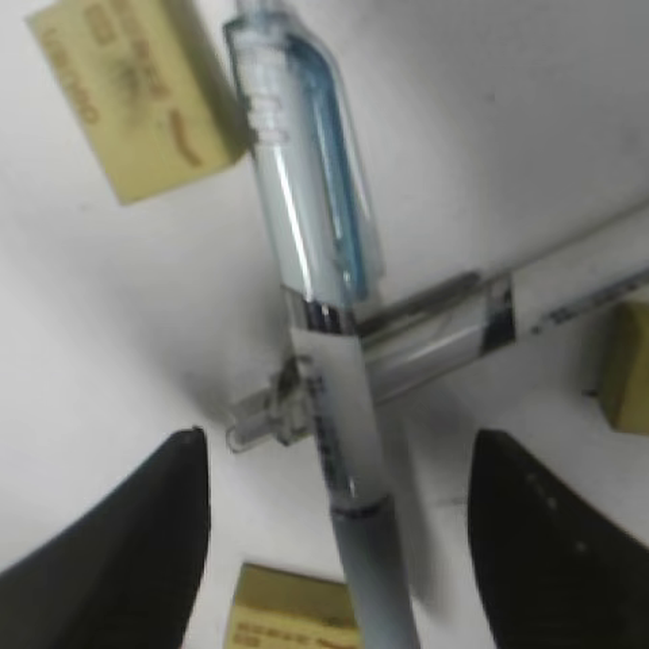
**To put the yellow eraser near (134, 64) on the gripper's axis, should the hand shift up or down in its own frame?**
Shift up.

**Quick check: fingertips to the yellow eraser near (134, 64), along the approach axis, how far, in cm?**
Around 0.8 cm to go.

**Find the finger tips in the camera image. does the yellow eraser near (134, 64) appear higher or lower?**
In the camera image, the yellow eraser near (134, 64) appears higher than the finger tips.

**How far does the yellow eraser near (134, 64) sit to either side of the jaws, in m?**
My estimate is 0.031 m left.

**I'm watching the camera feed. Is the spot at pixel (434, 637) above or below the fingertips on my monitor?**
In the image, the spot at pixel (434, 637) is below the fingertips.

